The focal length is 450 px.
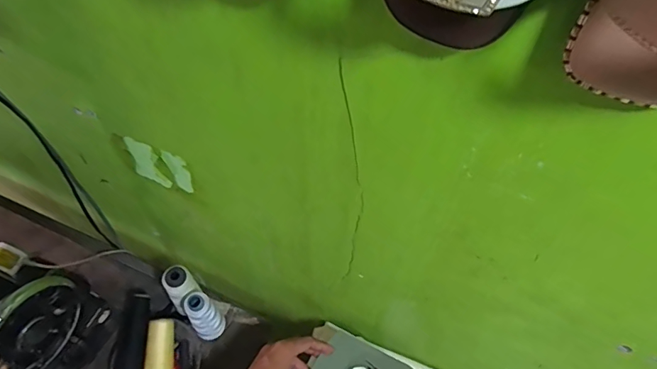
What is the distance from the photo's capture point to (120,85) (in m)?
0.455

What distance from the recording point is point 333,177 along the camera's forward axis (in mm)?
398

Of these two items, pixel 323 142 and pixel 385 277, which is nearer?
pixel 323 142

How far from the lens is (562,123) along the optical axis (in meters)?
0.260

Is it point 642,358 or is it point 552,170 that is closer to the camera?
point 552,170

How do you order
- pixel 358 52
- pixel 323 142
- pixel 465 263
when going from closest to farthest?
pixel 358 52 < pixel 323 142 < pixel 465 263

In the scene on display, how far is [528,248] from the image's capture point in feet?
1.205

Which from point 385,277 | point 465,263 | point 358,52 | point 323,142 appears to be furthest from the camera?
point 385,277

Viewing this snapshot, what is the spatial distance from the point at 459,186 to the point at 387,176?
0.196 feet

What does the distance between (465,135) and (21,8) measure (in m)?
0.419

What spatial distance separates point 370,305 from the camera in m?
0.616

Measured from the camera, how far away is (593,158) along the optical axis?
0.272 meters

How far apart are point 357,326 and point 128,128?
0.442 meters

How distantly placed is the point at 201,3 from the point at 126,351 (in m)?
0.525

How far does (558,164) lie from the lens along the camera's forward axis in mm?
286

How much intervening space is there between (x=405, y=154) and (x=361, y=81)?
0.231ft

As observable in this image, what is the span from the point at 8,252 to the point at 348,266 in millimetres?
449

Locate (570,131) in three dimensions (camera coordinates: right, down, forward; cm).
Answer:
(14.0, -3.1, 26.3)

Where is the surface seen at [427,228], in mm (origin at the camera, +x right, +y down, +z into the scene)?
(87, 39, 399)

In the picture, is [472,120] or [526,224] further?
[526,224]

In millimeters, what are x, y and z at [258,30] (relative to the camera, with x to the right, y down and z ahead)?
(-47, -105, 302)

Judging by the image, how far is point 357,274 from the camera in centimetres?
55.0

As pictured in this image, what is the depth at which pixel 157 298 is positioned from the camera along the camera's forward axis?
73.3cm
